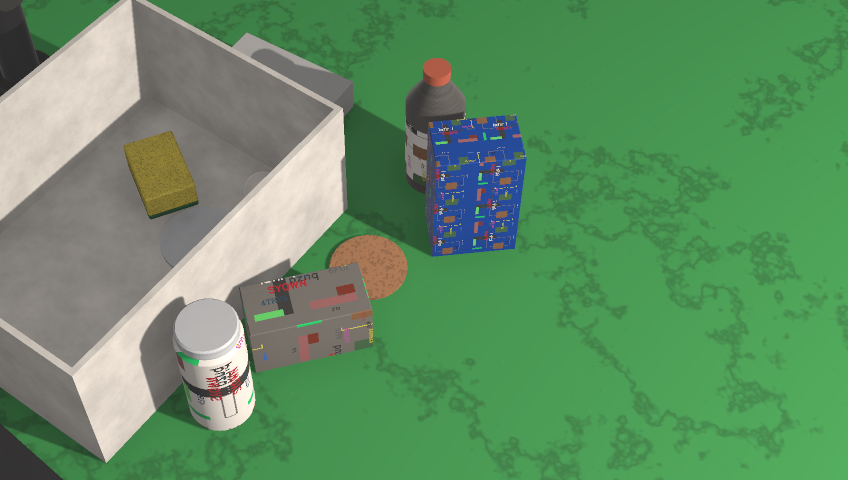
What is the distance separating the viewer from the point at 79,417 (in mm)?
1224

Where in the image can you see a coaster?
[374, 263]

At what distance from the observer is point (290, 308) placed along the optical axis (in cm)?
130.9

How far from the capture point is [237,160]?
4.969ft

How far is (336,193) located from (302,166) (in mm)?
111

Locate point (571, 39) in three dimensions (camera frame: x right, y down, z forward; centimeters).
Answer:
(19.0, -25.9, 165.1)

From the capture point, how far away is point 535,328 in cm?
138.6

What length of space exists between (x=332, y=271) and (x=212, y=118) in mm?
293

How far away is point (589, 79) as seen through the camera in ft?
5.278

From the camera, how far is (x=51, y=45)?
162.5cm

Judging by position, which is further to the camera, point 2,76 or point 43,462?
point 2,76

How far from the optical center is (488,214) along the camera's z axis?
1.390 meters

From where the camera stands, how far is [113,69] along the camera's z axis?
1473 mm

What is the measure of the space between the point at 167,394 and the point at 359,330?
0.208 meters

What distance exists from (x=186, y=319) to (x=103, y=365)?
86 mm

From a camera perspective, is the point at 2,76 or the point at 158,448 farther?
the point at 2,76

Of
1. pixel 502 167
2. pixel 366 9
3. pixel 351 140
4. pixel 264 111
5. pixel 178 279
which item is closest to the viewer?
pixel 178 279

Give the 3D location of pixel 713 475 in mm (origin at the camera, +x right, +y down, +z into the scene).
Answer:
(291, 237, 1286)
